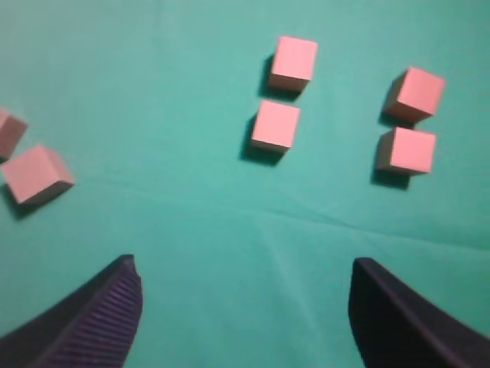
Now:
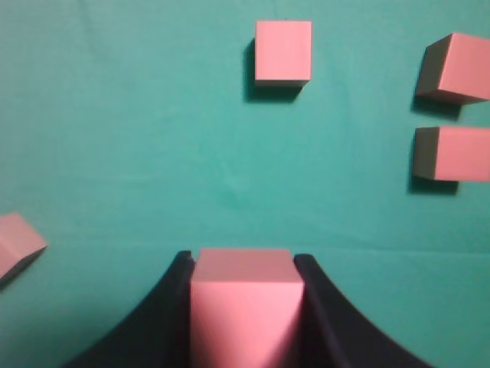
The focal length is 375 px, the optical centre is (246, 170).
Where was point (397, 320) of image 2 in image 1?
hidden
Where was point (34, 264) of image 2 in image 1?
[61, 196]
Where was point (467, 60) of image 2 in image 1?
[418, 84]
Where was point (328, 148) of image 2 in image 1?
[311, 139]
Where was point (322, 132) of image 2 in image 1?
[309, 126]
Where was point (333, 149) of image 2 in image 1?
[315, 140]
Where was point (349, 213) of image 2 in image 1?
[323, 193]
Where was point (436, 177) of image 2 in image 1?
[391, 166]
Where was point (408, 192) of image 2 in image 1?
[370, 182]
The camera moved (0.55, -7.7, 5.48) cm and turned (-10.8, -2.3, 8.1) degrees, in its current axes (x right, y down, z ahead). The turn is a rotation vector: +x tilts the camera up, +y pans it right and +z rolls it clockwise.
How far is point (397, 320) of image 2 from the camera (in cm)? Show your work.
Match in image 1: hidden, so can't triangulate
Estimated depth ≈ 25.5 cm
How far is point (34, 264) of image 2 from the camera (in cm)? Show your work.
Match in image 1: (61, 196)
Lens distortion: small
Without the rotation = (61, 196) rotated by (10.8, 2.3, -8.1) degrees = (80, 150)
Parallax in y = 150 - 264 = -114 px
Pixels from centre = 150 - 170 = -20 px
Depth = (focal length * move down - pixels from centre * move ahead) / parallax = (375 * (-7.7) - (-20) * 5.48) / (-114) = (-2887.5 - (-109.6)) / (-114) = -2777.9 / (-114) = 24.4 cm
